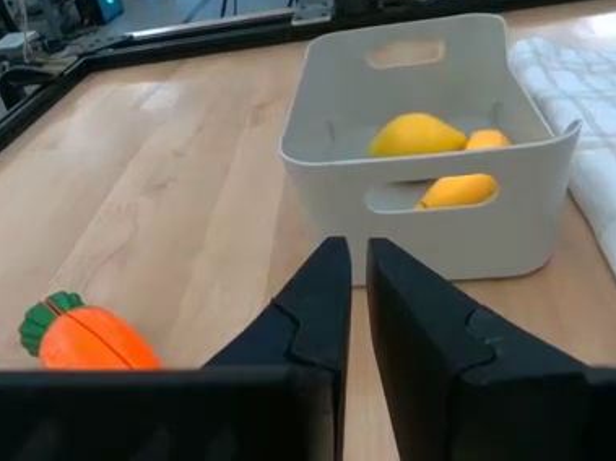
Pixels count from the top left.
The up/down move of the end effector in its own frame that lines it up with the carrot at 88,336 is 9.6 cm down.
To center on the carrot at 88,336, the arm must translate left.
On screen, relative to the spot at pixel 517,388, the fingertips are higher.
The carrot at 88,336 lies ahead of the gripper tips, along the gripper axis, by 10.2 cm.
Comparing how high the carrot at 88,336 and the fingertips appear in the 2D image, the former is lower.
